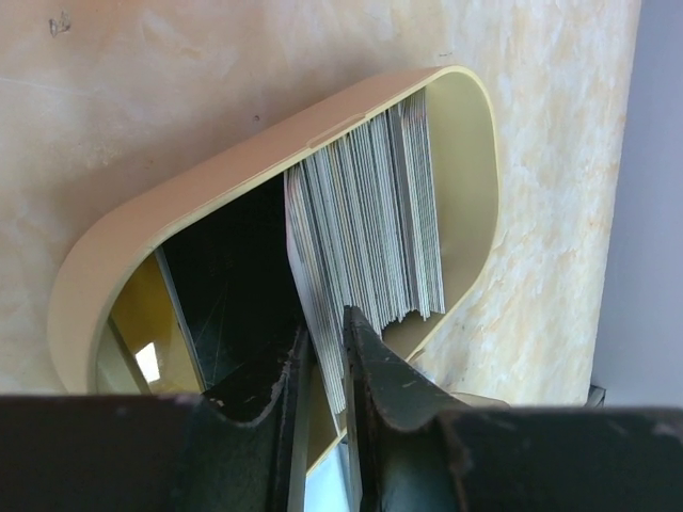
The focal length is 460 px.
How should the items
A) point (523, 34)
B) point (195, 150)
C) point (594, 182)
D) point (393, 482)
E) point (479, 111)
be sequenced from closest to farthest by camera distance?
point (393, 482)
point (195, 150)
point (479, 111)
point (523, 34)
point (594, 182)

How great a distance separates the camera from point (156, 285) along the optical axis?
135mm

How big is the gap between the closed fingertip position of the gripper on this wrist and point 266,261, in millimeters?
27

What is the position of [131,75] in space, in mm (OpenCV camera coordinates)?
(-61, -52, 131)

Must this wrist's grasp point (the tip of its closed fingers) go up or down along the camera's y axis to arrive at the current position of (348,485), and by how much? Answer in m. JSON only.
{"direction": "down", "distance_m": 0.098}

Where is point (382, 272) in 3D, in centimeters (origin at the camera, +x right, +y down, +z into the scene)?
(1.6, 0.6, 17.9)

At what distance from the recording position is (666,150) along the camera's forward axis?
21.81 inches

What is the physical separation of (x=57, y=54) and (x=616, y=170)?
55.5cm

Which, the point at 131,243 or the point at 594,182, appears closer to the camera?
the point at 131,243

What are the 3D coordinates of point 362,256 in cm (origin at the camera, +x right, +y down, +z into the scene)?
(0.7, 0.0, 16.9)

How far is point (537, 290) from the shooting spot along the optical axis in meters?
0.41

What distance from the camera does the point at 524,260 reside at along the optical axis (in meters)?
0.37

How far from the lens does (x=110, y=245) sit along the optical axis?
0.354ft

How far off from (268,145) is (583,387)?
60.3 centimetres

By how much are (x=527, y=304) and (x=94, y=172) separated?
1.172 ft

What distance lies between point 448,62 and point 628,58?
344 mm

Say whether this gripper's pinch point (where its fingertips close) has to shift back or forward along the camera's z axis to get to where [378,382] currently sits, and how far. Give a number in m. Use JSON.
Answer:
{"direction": "back", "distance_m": 0.064}

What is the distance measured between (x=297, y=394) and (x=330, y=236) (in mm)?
78

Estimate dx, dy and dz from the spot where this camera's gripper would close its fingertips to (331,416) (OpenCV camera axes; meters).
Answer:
(0.001, 0.038, 0.016)

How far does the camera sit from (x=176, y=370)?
146mm

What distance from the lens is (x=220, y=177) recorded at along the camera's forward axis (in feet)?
0.41

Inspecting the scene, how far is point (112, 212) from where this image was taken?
126mm

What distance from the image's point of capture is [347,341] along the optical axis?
12.8 centimetres

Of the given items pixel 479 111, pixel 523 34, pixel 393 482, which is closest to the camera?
pixel 393 482

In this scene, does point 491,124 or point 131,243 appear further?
point 491,124

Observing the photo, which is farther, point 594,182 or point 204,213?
point 594,182

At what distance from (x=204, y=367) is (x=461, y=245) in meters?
0.14
